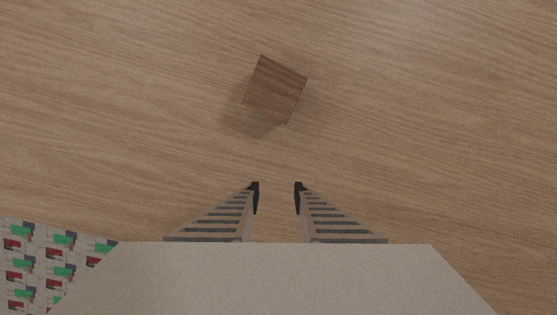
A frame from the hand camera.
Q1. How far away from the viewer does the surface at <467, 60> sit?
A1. Around 207 mm.

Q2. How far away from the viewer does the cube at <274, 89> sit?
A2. Around 171 mm.

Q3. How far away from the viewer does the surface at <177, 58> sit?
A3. Around 204 mm.

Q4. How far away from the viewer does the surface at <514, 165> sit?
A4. Around 235 mm.

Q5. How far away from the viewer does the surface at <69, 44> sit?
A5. Around 200 mm.

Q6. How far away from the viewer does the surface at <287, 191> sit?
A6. Around 242 mm.

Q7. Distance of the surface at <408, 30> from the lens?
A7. Around 200 mm.

